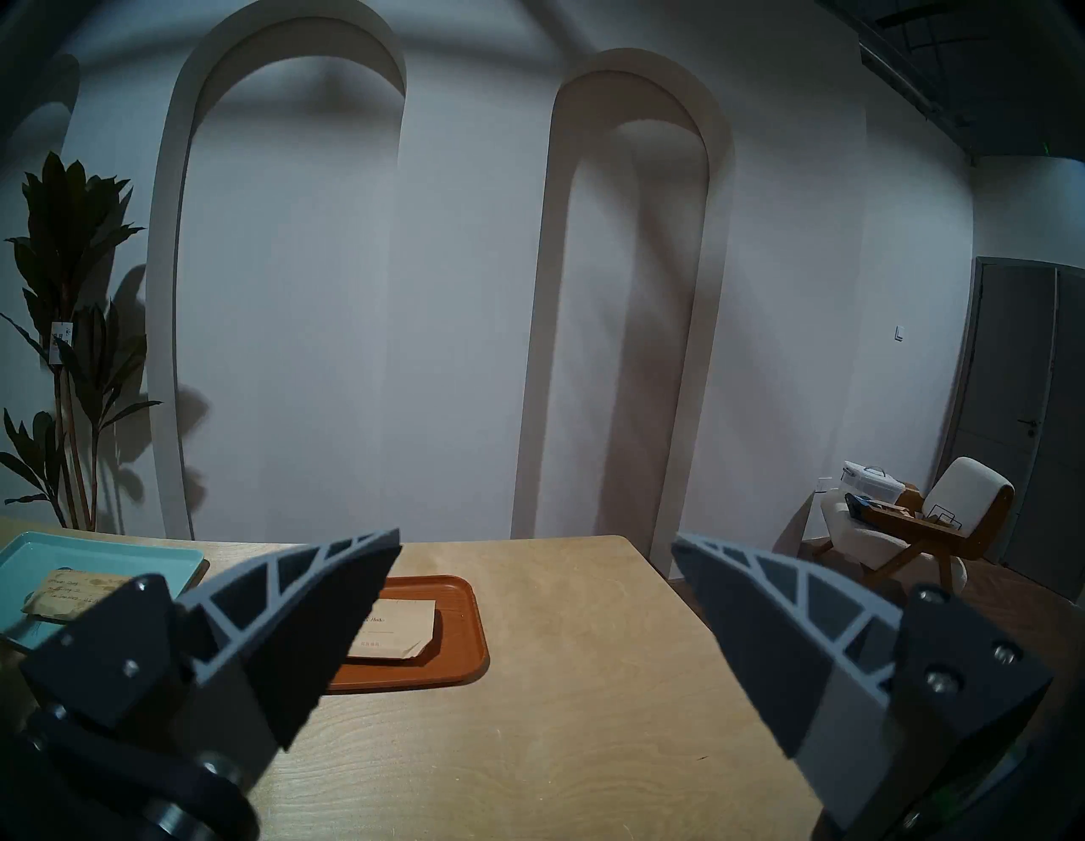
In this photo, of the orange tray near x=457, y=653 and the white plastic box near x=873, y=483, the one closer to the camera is the orange tray.
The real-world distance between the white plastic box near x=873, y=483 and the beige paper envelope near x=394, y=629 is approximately 2.248m.
